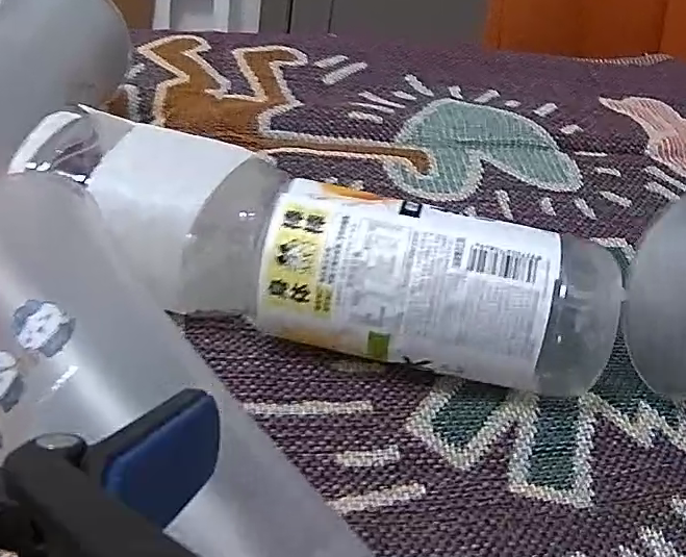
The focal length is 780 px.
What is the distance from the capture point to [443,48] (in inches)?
21.32

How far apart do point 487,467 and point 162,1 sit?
1547 mm

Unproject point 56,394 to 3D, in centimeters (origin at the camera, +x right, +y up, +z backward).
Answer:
(-7.7, -3.1, -19.6)

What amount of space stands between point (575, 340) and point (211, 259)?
131 mm

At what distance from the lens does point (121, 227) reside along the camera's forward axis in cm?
27.0

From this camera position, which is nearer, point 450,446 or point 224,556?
point 224,556

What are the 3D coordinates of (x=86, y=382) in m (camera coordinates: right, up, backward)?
(-0.069, -0.028, -0.198)

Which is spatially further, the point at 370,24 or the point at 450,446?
the point at 370,24

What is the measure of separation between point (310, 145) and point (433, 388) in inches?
6.85

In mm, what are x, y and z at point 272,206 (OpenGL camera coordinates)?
(-25, 25, -276)

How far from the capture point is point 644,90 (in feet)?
1.734

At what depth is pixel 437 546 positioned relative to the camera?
9.68 inches

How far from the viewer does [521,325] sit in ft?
0.861

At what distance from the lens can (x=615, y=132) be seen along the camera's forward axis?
0.452 meters

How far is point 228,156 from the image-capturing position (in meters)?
0.289

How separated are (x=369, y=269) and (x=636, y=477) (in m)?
0.126

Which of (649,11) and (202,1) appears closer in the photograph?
(649,11)

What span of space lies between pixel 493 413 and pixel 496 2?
51.1 cm

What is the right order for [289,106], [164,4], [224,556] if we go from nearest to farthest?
[224,556], [289,106], [164,4]

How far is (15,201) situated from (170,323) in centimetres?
6.0

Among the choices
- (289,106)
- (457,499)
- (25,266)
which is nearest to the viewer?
(25,266)

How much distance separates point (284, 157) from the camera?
15.84 inches

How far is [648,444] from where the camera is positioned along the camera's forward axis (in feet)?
0.921
